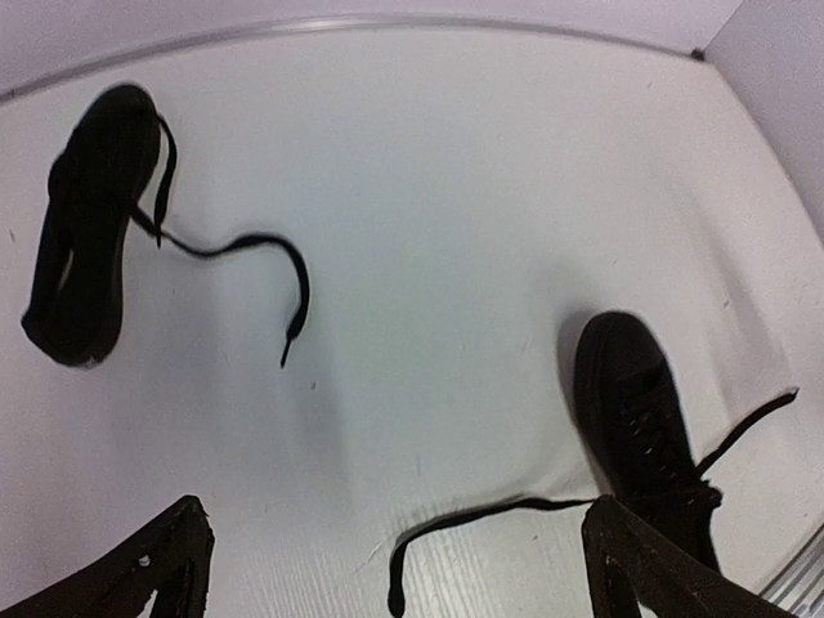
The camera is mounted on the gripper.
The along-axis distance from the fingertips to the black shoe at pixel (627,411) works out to six inches.
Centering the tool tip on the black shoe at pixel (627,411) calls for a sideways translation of six inches to the right.
